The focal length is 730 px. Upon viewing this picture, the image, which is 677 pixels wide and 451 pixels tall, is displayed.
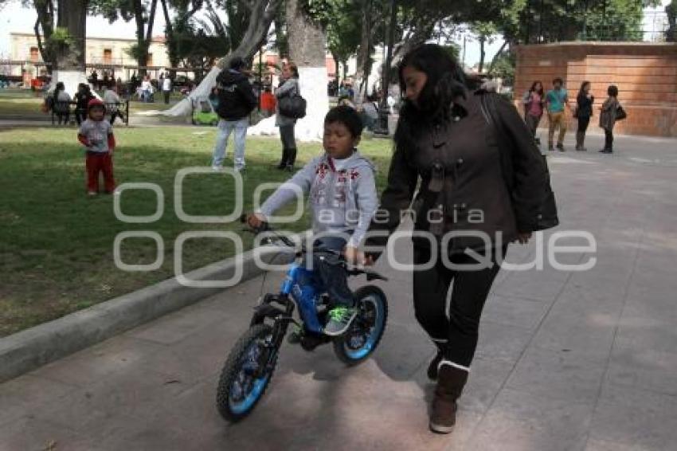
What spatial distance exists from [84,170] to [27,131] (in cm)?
665

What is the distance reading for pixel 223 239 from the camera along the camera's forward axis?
6586 mm

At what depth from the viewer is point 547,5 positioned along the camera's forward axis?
38.6 meters

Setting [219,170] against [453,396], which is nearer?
[453,396]

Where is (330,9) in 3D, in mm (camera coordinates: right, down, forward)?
(-161, -4589, 15484)

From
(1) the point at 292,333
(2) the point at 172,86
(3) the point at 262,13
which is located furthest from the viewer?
(2) the point at 172,86

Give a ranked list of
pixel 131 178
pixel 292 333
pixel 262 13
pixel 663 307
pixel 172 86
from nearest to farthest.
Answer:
1. pixel 292 333
2. pixel 663 307
3. pixel 131 178
4. pixel 262 13
5. pixel 172 86

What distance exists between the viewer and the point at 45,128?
1700 cm

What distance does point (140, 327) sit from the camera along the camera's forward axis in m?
4.62

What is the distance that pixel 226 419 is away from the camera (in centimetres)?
333

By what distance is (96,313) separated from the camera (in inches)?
171

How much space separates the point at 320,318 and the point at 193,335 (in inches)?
45.0

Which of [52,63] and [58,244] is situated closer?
[58,244]

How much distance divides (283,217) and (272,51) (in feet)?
209

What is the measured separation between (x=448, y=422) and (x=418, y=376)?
0.71 m

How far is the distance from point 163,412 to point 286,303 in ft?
2.57

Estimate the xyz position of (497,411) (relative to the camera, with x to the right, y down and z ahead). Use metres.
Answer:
(0.79, 0.92, 3.61)

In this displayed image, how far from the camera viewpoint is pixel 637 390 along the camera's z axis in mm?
3881

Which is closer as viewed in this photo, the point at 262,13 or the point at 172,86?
the point at 262,13

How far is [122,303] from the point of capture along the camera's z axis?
454 centimetres

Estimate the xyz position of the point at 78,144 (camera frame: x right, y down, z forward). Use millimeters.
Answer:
(-4732, -1471, 13227)

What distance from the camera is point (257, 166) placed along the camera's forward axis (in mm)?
11328

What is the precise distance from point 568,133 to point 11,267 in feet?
74.9
